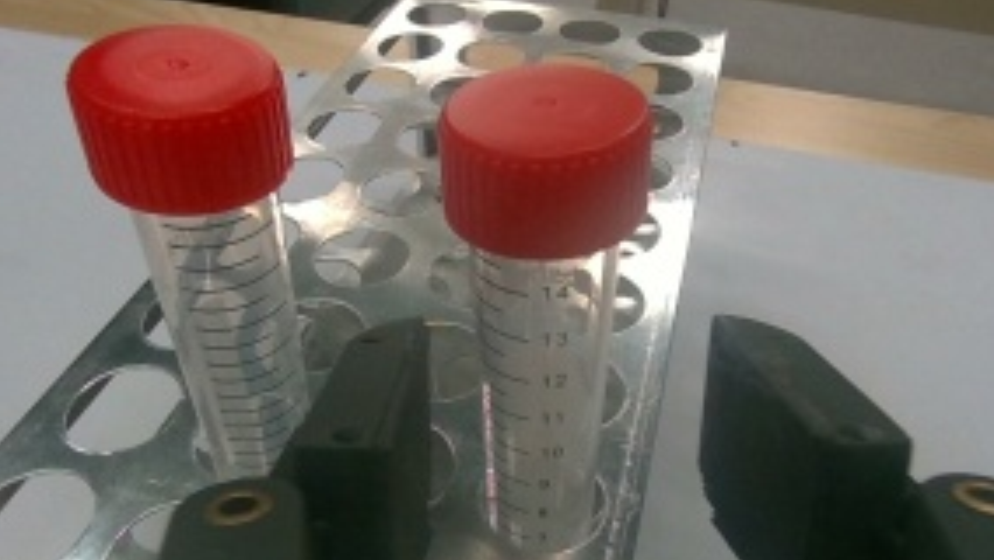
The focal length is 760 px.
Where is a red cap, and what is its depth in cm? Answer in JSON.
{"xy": [173, 85], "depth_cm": 7.5}
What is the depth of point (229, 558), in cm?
6.4
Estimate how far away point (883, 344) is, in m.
0.247
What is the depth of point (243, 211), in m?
0.083
